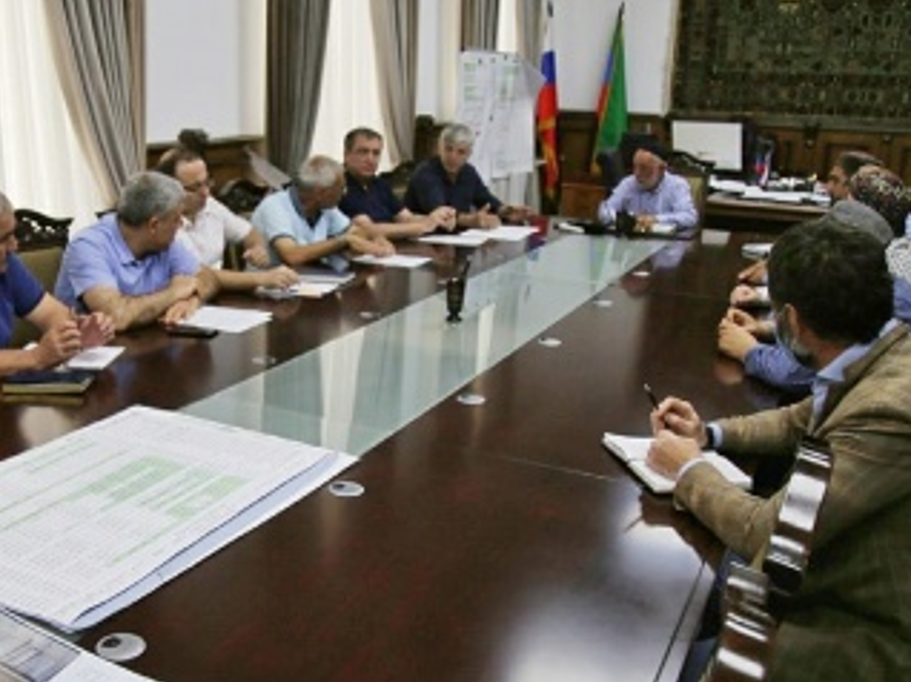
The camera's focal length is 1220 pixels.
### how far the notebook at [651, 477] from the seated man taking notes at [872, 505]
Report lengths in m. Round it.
Going straight from the notebook at [651, 477] to the seated man taking notes at [872, 505] covers 0.3 m.

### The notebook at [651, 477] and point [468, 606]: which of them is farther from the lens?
Of the notebook at [651, 477] and point [468, 606], the camera is farther from the notebook at [651, 477].

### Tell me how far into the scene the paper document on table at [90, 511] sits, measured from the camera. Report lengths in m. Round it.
From the lens, the paper document on table at [90, 511] is about 1.7 m away.

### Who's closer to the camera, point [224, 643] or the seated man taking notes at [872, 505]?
In the depth comparison of point [224, 643] and the seated man taking notes at [872, 505], the closer one is point [224, 643].

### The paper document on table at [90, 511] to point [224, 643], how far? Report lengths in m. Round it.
Measured in 3D, the distance from the paper document on table at [90, 511] to point [224, 643] is 0.4 m.

